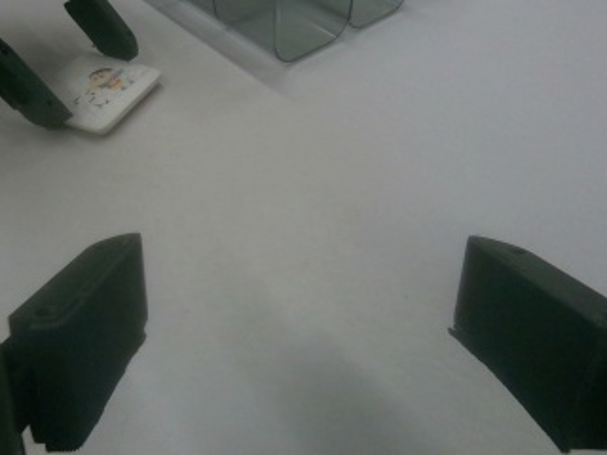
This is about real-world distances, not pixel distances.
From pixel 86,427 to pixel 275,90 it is 0.20 meters.
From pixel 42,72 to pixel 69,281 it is 0.22 meters.
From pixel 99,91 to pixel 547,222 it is 0.23 meters.
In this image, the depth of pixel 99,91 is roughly 0.22 meters.
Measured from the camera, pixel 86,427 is 0.07 meters away.
